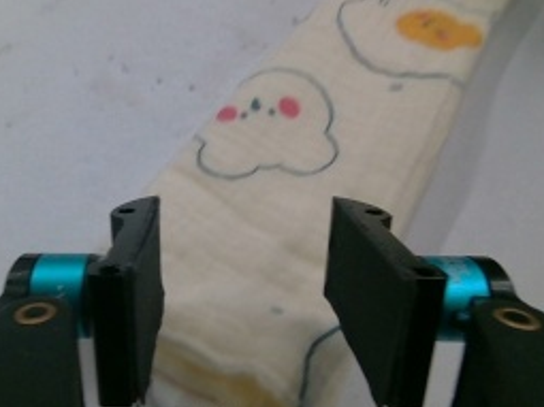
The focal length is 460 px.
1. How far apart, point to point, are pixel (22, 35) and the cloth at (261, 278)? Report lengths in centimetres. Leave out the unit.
16.4
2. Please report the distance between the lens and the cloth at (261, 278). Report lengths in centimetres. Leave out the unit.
11.9
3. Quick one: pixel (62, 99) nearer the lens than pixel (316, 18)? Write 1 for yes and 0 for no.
1
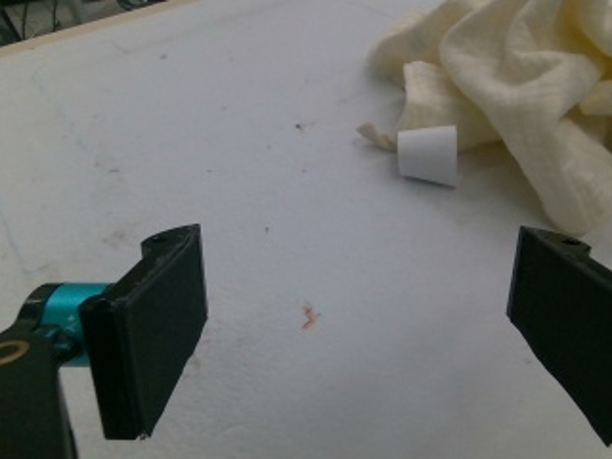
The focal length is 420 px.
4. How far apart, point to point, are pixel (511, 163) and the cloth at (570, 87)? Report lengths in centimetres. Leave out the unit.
5.4
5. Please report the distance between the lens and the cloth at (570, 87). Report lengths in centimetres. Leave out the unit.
19.0
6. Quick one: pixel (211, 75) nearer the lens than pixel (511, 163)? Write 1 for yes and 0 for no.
0
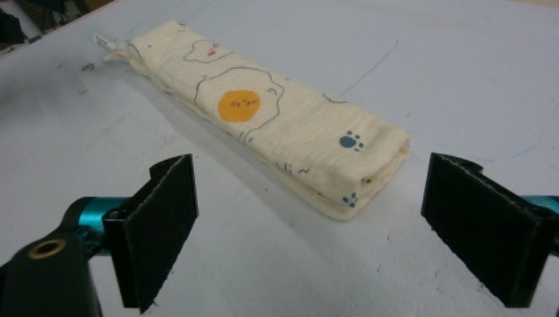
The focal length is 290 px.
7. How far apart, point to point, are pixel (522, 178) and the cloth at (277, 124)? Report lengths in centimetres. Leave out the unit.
15.0
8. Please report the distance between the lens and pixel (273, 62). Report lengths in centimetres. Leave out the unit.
28.6
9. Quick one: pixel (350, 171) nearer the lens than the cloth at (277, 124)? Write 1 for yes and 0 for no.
1
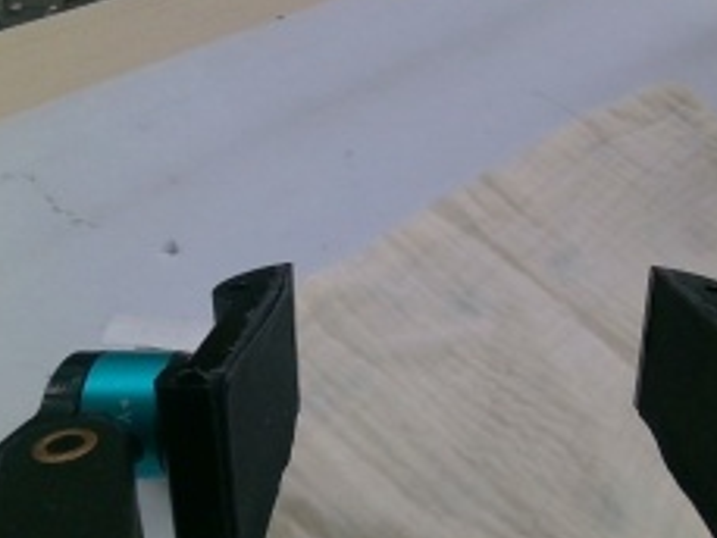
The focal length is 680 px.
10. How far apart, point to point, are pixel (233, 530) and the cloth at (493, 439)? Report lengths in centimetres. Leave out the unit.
15.6
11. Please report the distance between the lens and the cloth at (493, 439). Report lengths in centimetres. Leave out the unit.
21.6
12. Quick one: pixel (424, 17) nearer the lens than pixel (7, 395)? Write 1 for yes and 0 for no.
0
